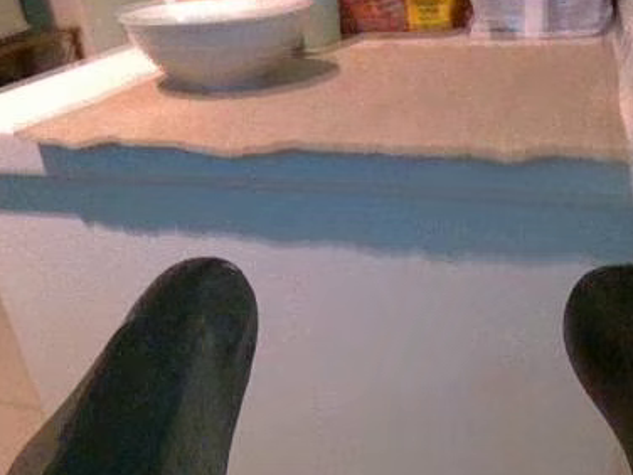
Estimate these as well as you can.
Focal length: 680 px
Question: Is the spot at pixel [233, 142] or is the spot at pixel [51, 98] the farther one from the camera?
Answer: the spot at pixel [51, 98]

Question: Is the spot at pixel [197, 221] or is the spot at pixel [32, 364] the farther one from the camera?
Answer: the spot at pixel [32, 364]

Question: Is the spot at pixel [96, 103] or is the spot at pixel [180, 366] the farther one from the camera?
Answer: the spot at pixel [96, 103]

